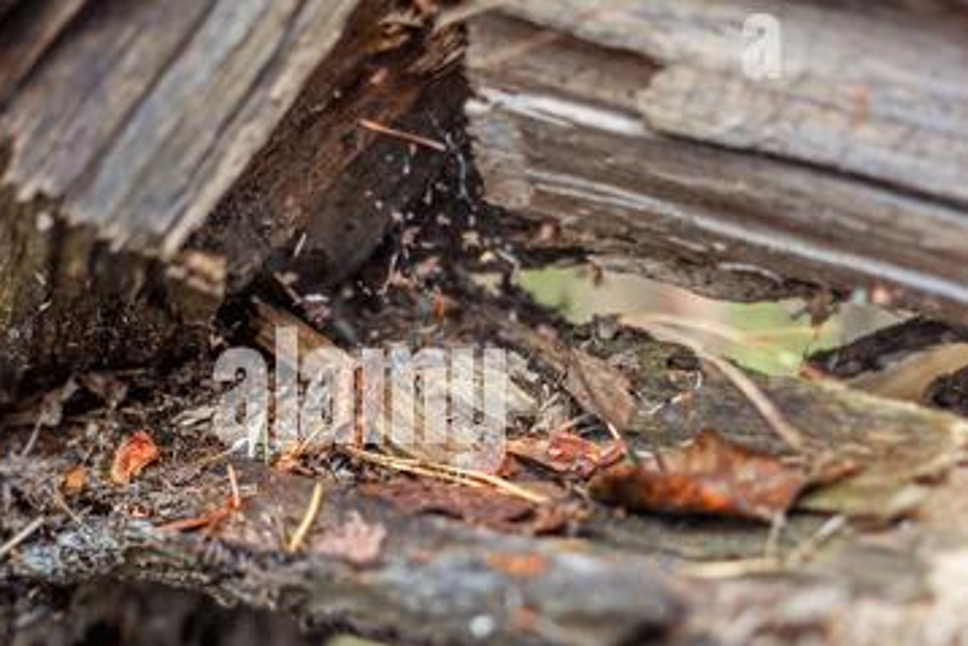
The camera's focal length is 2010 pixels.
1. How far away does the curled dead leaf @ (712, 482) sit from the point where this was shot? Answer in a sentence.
Measured from the camera, the curled dead leaf @ (712, 482) is 35.4 centimetres away.
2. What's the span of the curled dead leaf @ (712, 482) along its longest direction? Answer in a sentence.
Along its longest axis, the curled dead leaf @ (712, 482) measures 4.5 centimetres.
